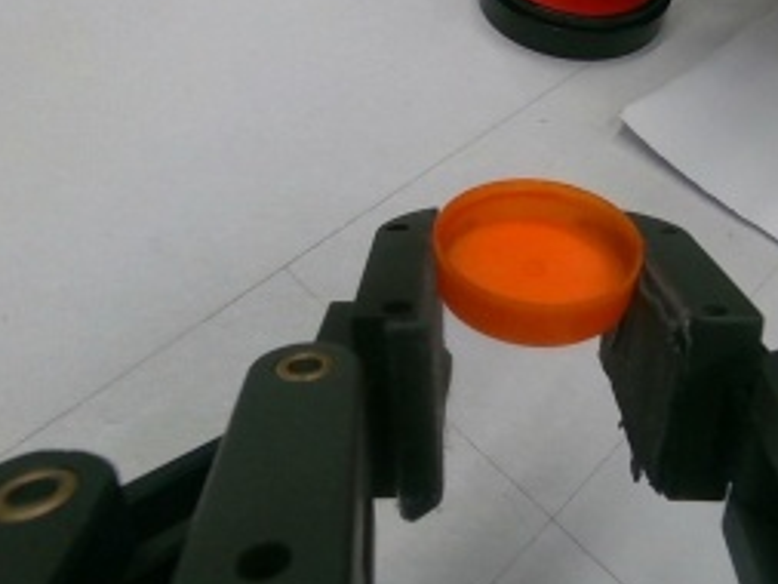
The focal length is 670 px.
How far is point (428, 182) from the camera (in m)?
0.190
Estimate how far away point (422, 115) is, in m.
0.205
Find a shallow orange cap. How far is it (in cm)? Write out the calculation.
Location: (536, 244)
Edge pixels: (438, 262), (641, 262)
Apparent span = 641 - 438 = 203 px
Real span ~ 3.1 cm
Depth = focal length * real span / apparent span = 670 * 3.1 / 203 = 10.2 cm
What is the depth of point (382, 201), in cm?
18.5
